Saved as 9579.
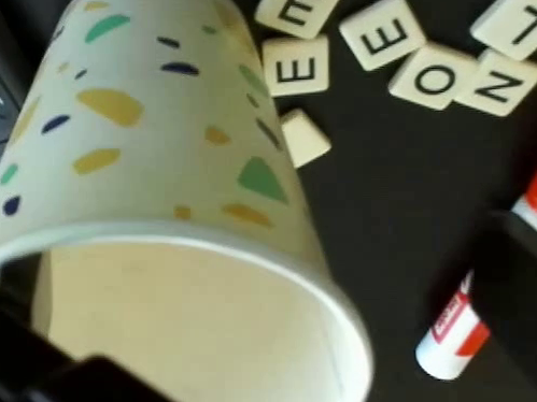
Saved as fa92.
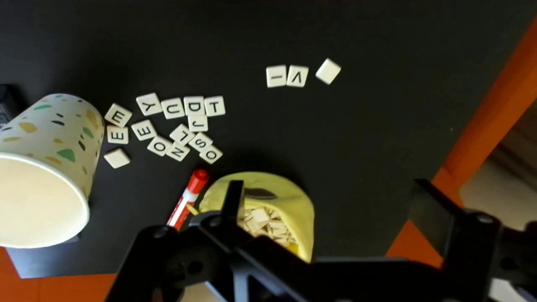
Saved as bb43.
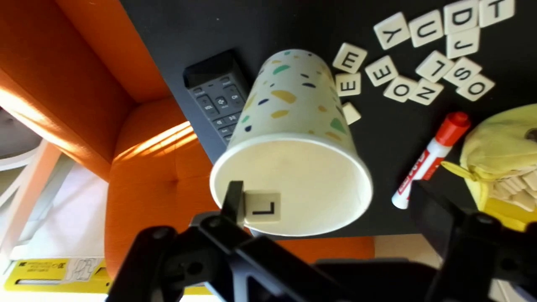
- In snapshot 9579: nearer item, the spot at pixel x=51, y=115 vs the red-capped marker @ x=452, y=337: the spot at pixel x=51, y=115
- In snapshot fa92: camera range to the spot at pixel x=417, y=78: 327 mm
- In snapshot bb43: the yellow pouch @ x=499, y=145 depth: 225 mm
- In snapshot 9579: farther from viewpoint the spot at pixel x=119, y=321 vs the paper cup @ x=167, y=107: the spot at pixel x=119, y=321
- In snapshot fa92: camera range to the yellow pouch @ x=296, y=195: 360 mm
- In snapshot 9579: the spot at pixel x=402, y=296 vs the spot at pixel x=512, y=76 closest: the spot at pixel x=512, y=76
